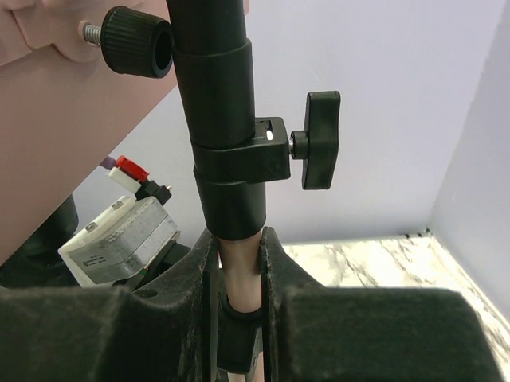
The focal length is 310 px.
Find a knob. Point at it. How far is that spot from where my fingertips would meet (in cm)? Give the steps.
Where the fingertips would meet: pixel (245, 234), depth ≈ 14.9 cm
Knob: pixel (314, 145), depth ≈ 10.7 cm
Ahead = object depth − fingertip depth = 10.7 − 14.9 = -4.2 cm
Right of the fingertips ≈ 2.5 cm
Down from the fingertips ≈ -3.6 cm
Total distance = √(ahead² + right² + down²) = √((-4.2)² + 2.5² + (-3.6)²) = 6.1 cm
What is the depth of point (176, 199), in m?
0.636
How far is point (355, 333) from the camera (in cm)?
3.1
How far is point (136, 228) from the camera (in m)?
0.162
